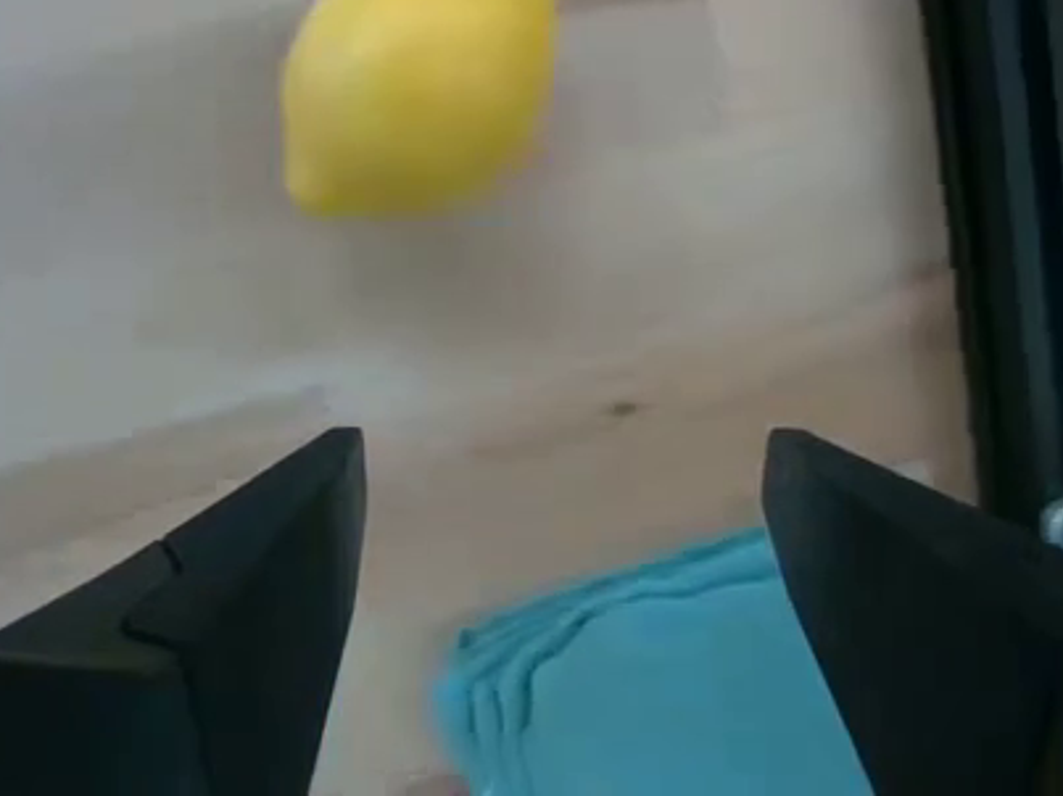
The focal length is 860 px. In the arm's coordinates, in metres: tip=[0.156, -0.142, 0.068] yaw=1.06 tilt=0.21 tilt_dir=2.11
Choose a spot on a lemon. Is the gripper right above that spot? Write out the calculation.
Lemon: at (420, 69)
Spot straight below the gripper: (519, 342)
Offset right in the image ~ -0.021 m
Offset up in the image ~ 0.054 m
Image right, in the arm's axes = (cos(yaw), sin(yaw)) = (cos(1.06), sin(1.06)) = (0.489, 0.872)
Image up, in the arm's axes = (-sin(yaw), cos(yaw)) = (-0.872, 0.489)
Move = offset right * image right + offset up * image up = -0.021 * (0.489, 0.872) + 0.054 * (-0.872, 0.489) = (-0.057, 0.008) m
Goal = tip + move = (0.156, -0.142) + (-0.057, 0.008) = (0.099, -0.134) m
Length of the move = sqrt((-0.057)**2 + 0.008**2) = 0.058 m
Lined up (within 0.02 m)? 0.058 >= 0.02, so no
